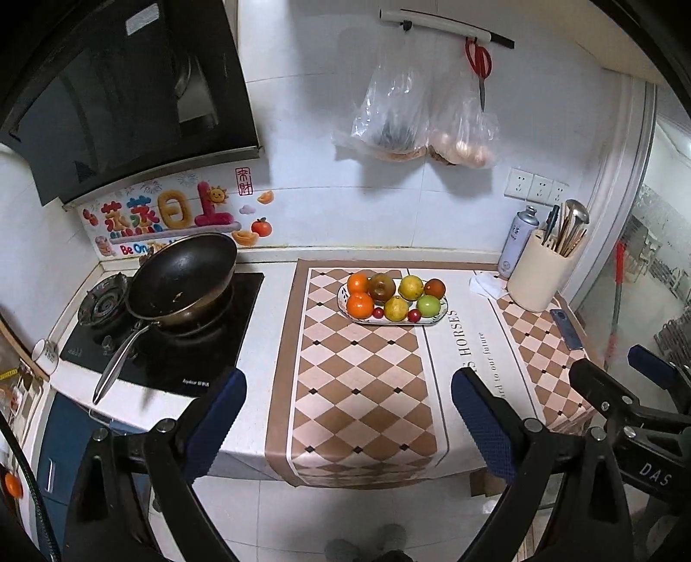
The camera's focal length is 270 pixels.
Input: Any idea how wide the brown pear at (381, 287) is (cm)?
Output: I'd say 6.3 centimetres.
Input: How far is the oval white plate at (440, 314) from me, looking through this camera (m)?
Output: Roughly 0.613 metres.
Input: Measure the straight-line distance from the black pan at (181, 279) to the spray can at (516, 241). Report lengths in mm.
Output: roughly 967 millimetres
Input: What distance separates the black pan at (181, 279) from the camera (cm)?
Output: It's about 61.6 centimetres away.
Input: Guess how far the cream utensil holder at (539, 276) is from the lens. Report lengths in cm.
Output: Around 57.7 centimetres.
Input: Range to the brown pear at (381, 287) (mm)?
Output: I'd estimate 583 millimetres.
